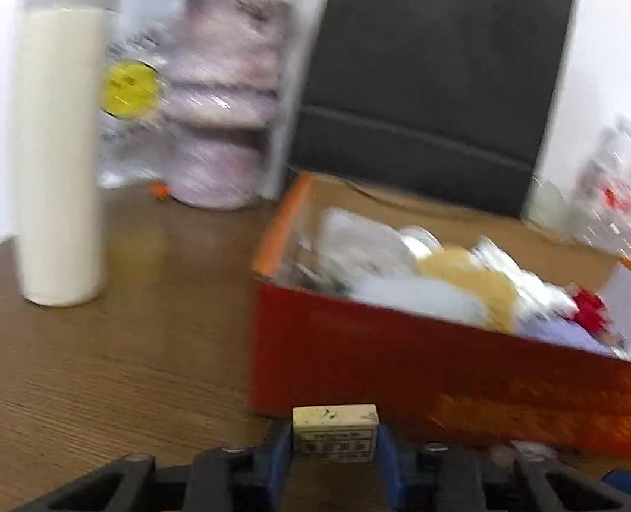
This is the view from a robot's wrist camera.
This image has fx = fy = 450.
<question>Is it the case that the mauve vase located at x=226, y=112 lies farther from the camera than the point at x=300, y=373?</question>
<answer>Yes</answer>
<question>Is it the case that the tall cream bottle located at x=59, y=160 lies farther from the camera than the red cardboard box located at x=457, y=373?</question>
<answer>Yes</answer>
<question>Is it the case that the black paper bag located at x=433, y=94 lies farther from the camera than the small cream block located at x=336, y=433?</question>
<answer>Yes</answer>
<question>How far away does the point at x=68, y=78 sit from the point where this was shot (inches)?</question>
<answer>About 8.2 in</answer>
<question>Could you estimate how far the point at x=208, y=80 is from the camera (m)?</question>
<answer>About 0.415 m</answer>
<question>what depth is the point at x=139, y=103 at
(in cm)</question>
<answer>About 49.1 cm</answer>
